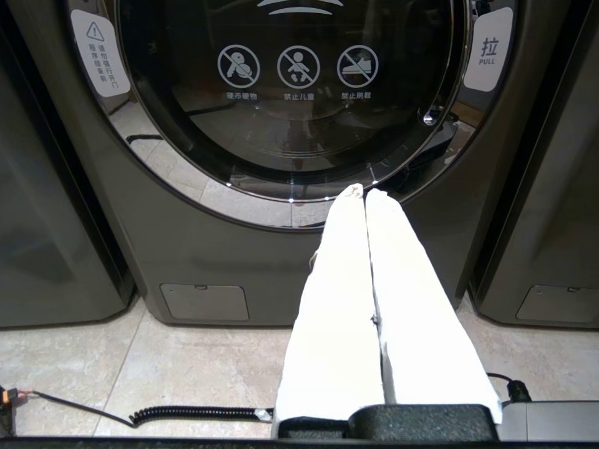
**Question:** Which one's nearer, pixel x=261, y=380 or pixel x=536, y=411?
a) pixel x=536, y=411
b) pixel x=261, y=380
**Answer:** a

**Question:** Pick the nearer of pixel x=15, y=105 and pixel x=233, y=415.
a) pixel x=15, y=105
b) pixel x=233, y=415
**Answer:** a

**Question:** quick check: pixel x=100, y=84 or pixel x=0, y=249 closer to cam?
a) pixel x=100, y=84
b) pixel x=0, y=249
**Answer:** a

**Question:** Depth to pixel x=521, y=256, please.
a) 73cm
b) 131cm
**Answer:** a

